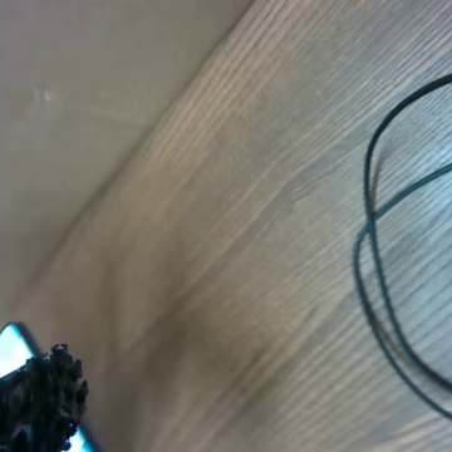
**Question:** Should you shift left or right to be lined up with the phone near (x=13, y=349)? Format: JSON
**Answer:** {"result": "left"}

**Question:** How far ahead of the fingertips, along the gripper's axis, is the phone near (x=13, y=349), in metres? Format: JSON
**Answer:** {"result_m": 0.125}

